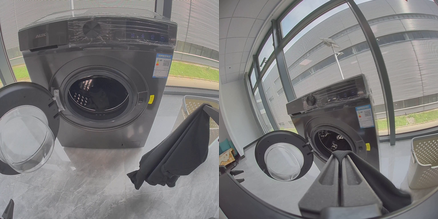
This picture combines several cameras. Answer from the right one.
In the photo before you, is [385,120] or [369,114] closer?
[369,114]

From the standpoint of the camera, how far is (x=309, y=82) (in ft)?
4.180

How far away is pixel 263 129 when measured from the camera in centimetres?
291.5

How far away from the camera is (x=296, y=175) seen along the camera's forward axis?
0.484m

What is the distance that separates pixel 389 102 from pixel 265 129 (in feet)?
13.529

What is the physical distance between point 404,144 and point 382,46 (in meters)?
1.158

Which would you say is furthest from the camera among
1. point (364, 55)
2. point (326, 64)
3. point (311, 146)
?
point (326, 64)

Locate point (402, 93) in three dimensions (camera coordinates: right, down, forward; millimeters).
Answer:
(791, -177, 672)

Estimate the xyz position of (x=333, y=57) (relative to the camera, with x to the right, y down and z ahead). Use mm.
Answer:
(49, -666, 957)

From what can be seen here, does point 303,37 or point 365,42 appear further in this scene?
point 303,37

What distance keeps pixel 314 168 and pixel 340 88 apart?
1.045 meters

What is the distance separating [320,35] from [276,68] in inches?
50.25

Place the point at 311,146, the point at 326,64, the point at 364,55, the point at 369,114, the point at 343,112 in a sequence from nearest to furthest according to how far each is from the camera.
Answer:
1. the point at 369,114
2. the point at 343,112
3. the point at 311,146
4. the point at 364,55
5. the point at 326,64

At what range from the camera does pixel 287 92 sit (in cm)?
143.3

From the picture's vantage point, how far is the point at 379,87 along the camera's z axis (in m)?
0.780

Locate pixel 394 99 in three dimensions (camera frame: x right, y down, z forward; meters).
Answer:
(0.734, -0.108, 0.735)

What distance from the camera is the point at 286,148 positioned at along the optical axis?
529mm

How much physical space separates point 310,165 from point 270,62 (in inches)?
92.50

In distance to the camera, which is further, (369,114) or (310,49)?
(310,49)

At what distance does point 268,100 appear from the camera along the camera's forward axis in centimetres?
230.9

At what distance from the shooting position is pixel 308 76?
1.244 meters

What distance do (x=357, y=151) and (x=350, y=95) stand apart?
0.339 metres

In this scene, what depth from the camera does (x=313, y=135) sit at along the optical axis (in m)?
0.575
